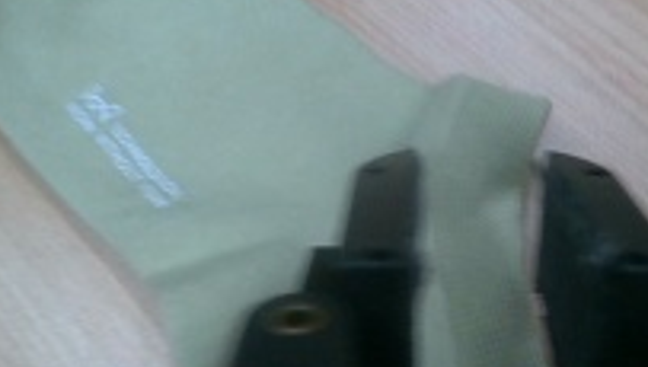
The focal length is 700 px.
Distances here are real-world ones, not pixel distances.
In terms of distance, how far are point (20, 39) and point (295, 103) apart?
0.249 ft

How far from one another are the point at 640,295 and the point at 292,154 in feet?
0.336

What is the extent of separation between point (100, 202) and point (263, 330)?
4.10 inches

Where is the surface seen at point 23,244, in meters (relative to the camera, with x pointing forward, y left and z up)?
(0.169, 0.068, -0.014)

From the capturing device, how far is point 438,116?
0.504 ft

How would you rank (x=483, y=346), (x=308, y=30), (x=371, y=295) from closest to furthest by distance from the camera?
(x=371, y=295) → (x=483, y=346) → (x=308, y=30)

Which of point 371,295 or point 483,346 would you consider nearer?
point 371,295

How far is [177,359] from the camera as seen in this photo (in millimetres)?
136

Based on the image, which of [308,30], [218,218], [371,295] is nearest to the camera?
[371,295]

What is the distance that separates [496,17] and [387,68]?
3.1 cm

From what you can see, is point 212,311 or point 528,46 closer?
point 212,311

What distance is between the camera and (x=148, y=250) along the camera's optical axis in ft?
0.501

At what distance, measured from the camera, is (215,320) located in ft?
0.451

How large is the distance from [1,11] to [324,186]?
0.103 metres

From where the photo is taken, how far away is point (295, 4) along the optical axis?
18.1cm

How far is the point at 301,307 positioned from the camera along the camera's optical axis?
0.074m

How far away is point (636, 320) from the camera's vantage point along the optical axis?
71 mm

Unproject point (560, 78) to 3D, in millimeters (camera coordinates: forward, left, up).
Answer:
(162, -57, 25)

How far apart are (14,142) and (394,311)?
0.434 feet

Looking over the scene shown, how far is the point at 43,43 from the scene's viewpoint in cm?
18.8

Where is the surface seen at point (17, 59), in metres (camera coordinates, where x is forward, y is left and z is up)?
(0.187, 0.077, 0.032)

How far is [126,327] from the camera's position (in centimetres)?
15.5

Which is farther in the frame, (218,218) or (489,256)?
(218,218)
